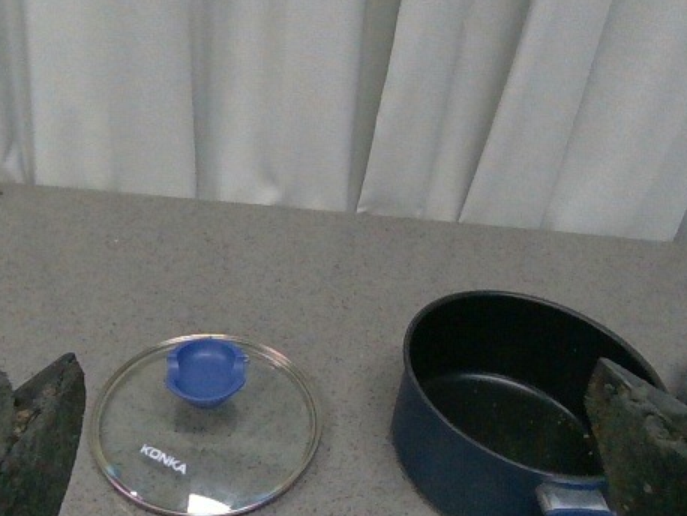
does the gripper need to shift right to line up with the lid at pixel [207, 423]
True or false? false
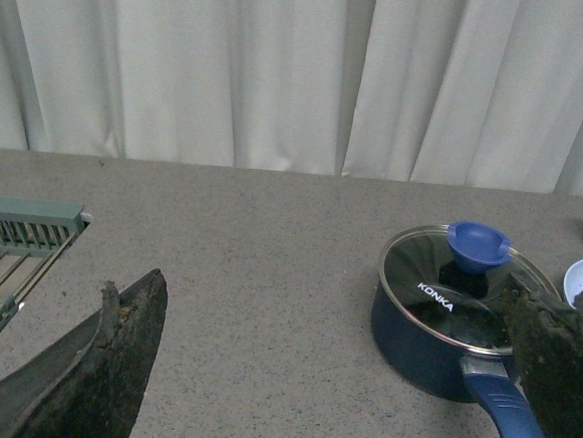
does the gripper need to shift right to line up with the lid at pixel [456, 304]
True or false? true
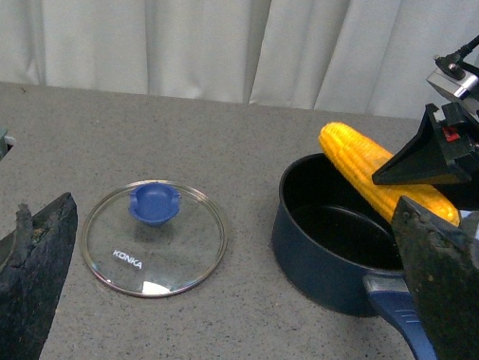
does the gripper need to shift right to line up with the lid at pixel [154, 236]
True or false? false
